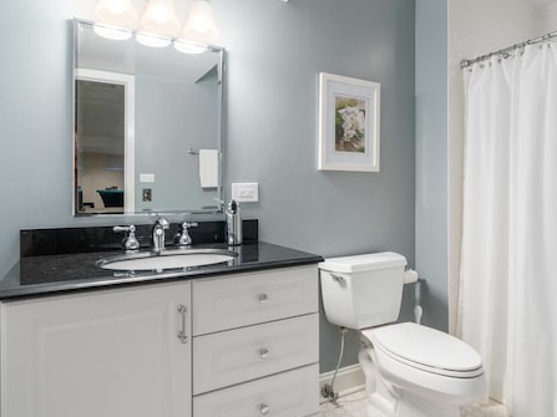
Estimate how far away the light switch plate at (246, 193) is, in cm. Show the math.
Edge pixels: (231, 192), (258, 192)
Actual span ~ 13.6 cm
Span in pixels = 258 - 231 = 27 px
Focal length ~ 360 px
Distance from the camera = focal length * actual span / span in pixels = 360 * 13.6 / 27 = 181.3 cm
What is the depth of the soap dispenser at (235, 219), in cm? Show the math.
Edge pixels: (234, 199), (234, 245)
Actual span ~ 21.3 cm
Span in pixels = 245 - 199 = 46 px
Distance from the camera = focal length * actual span / span in pixels = 360 * 21.3 / 46 = 166.7 cm
